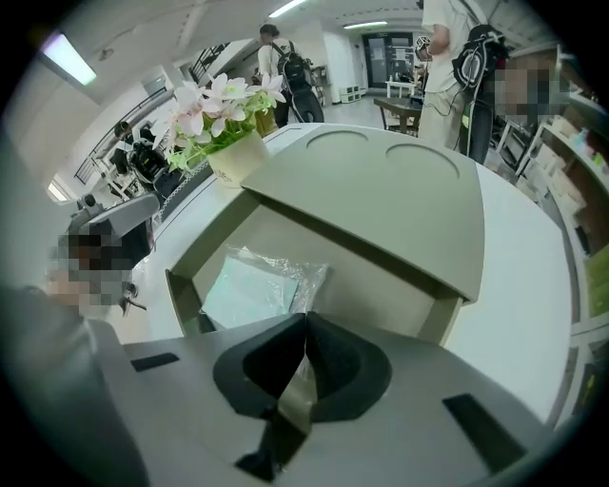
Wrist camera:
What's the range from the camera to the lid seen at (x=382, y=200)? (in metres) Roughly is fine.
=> Approx. 0.10 metres
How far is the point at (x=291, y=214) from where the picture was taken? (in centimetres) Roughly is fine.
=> Approx. 17 centimetres
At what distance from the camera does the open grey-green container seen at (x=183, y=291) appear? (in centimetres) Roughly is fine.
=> Approx. 13 centimetres
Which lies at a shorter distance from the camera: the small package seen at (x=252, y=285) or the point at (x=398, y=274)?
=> The point at (x=398, y=274)
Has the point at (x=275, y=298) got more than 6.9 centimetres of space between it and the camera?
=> Yes
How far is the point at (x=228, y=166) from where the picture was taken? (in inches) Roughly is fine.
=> Approx. 8 inches
